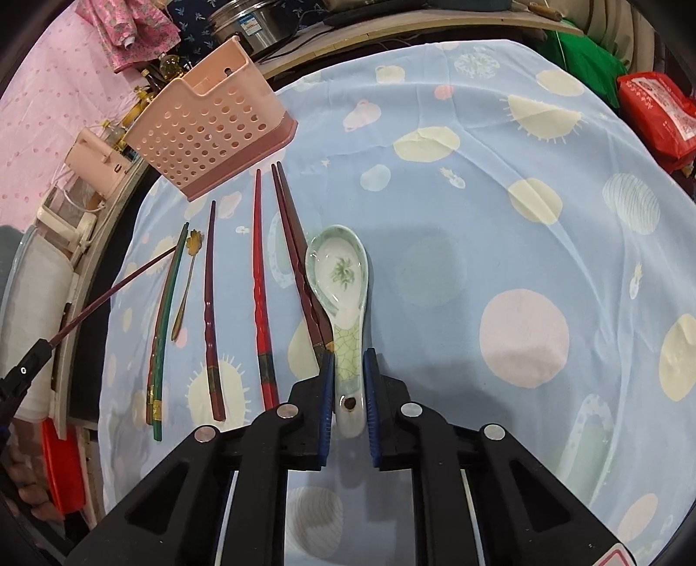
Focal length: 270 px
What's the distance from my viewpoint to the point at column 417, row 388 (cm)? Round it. 12 cm
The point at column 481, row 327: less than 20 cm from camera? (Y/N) Y
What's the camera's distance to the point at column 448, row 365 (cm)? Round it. 12 cm
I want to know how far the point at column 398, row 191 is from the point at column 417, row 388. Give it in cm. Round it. 12 cm
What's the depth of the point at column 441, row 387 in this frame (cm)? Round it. 11 cm
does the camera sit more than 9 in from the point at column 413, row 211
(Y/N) N
